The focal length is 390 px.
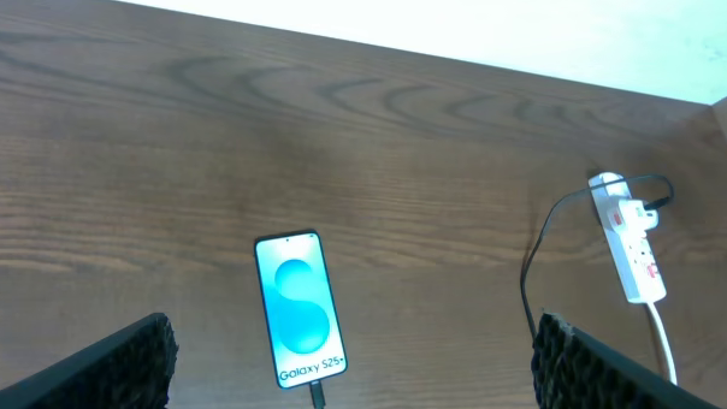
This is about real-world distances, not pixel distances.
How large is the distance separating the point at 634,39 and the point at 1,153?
90.5 centimetres

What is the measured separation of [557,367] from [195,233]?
0.408 m

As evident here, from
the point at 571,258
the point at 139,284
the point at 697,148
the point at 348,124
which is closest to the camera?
the point at 139,284

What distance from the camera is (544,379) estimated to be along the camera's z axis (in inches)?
3.88

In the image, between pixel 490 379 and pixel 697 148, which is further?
pixel 697 148

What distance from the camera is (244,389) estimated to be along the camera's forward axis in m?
0.389

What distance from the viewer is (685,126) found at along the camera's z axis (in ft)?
2.646

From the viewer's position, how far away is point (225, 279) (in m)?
0.421

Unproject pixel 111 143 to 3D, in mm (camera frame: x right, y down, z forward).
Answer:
(-285, -69, 436)

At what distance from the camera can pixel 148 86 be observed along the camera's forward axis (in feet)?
1.558

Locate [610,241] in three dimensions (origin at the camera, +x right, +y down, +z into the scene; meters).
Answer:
(0.390, 0.058, 0.614)

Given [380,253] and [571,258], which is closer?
[380,253]

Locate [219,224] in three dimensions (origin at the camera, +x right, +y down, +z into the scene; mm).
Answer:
(-163, 22, 441)

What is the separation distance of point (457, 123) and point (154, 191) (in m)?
0.435

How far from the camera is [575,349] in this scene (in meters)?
0.085

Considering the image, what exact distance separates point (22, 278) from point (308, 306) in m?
0.274

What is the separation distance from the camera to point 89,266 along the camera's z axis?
38.6 cm

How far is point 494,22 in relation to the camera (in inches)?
23.47

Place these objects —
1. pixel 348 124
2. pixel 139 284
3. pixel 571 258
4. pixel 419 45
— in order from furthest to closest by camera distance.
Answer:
pixel 419 45 → pixel 571 258 → pixel 348 124 → pixel 139 284

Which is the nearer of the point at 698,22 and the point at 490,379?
the point at 490,379

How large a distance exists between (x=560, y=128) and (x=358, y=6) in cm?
40.4

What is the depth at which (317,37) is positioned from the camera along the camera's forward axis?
587 millimetres

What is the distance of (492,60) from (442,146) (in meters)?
0.217
